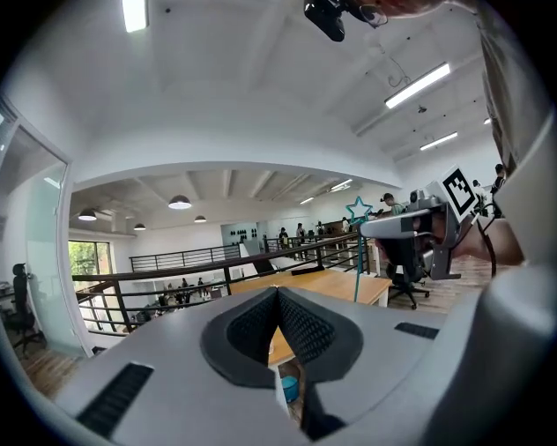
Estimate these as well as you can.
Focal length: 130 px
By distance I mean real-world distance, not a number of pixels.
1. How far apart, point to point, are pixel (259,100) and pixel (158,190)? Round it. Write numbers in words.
four hundred ninety-three centimetres
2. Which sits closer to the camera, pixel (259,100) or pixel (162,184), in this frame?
pixel (259,100)
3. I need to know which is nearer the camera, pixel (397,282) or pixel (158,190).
pixel (397,282)
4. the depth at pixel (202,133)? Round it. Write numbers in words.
one hundred thirty-eight centimetres
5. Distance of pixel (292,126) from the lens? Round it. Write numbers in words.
one hundred ninety-eight centimetres
